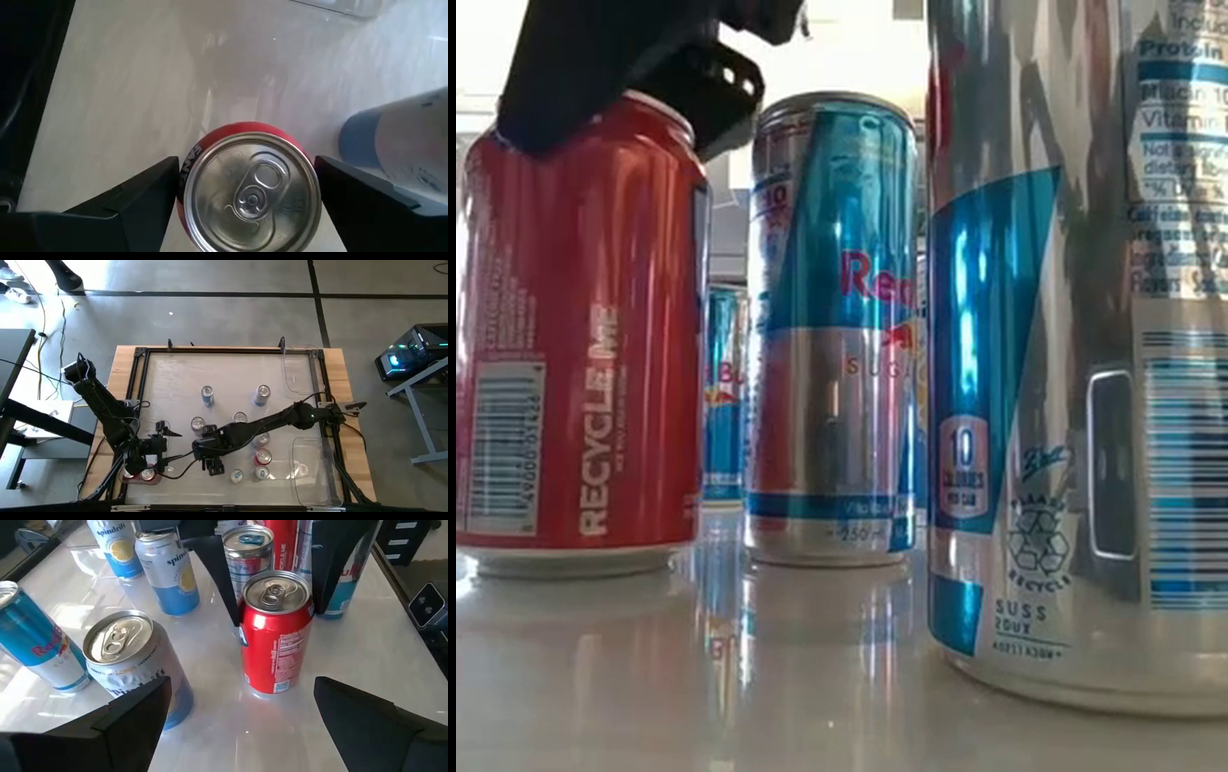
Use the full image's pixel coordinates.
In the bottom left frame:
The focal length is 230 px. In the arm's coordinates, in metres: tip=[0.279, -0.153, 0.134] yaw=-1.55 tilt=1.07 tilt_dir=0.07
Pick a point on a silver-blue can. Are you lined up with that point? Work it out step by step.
Silver-blue can: at (130, 661)
Spot straight below the gripper: (251, 765)
Error right in the image ≈ -0.082 m
Error up in the image ≈ 0.042 m
Image right, in the arm's axes = (cos(yaw), sin(yaw)) = (cos(-1.55), sin(-1.55)) = (0.021, -1.000)
Image up, in the arm's axes = (-sin(yaw), cos(yaw)) = (1.000, 0.021)
Move = error right × image right + error up × image up = -0.082 × (0.021, -1.000) + 0.042 × (1.000, 0.021) = (0.040, 0.083) m
New position = tip + move = (0.279, -0.153) + (0.040, 0.083) = (0.319, -0.070) m
Distance to move = √(0.040² + 0.083²) = 0.092 m
Lined up (within 0.02 m)? 0.092 ≥ 0.02, so no
